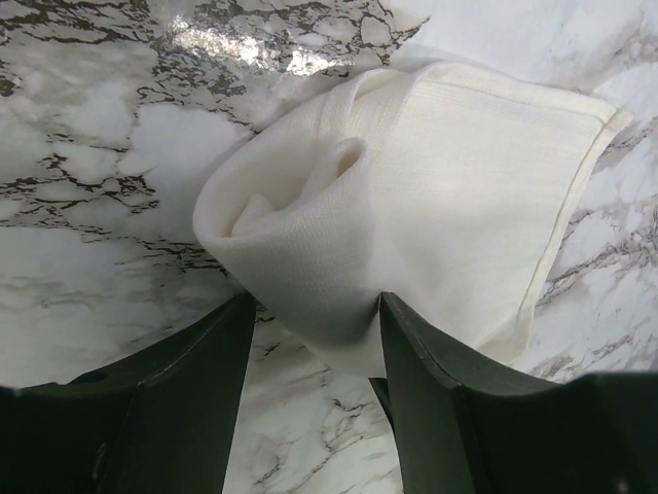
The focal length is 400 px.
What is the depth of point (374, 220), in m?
0.163
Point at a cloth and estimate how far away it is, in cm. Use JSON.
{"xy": [428, 185], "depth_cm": 17.3}
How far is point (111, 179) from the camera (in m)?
0.110
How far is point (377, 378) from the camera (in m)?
0.190
